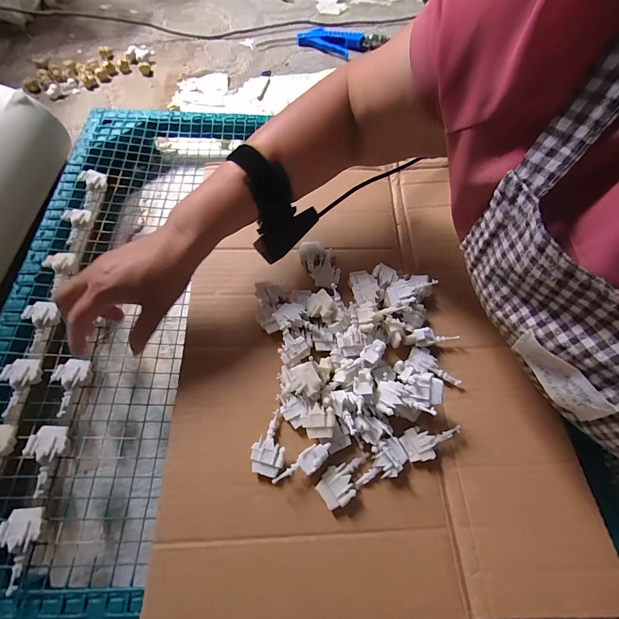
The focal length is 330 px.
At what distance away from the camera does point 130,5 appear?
30.43 inches

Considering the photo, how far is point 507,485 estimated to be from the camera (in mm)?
292

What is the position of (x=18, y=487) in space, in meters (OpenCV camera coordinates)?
(-0.254, 0.155, 0.285)

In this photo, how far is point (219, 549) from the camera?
26.2cm

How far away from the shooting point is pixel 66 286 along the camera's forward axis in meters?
0.274

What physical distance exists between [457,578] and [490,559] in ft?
0.106

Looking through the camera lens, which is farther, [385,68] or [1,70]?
[1,70]

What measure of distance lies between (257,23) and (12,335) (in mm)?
792

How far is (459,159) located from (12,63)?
2.909ft

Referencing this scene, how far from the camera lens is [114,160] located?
1.484 feet

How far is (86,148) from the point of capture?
1.482ft

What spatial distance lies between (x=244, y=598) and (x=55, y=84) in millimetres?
818

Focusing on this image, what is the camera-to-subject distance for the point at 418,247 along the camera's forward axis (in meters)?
0.407

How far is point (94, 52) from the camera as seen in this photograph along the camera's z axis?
0.658 meters

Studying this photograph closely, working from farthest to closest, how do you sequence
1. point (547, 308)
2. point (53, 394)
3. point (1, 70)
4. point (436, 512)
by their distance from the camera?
point (1, 70) → point (53, 394) → point (436, 512) → point (547, 308)

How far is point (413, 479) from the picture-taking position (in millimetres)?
294

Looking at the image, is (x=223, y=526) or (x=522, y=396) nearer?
(x=223, y=526)

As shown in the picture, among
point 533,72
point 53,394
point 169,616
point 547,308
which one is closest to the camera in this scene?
point 533,72

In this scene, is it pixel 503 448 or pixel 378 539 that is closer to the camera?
pixel 378 539

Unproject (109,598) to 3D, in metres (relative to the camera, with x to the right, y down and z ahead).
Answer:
(-0.153, 0.222, 0.251)

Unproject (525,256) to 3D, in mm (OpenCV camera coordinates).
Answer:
(133, -32, 201)

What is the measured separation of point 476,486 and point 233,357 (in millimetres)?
258

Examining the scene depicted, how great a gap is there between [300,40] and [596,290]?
0.806 meters
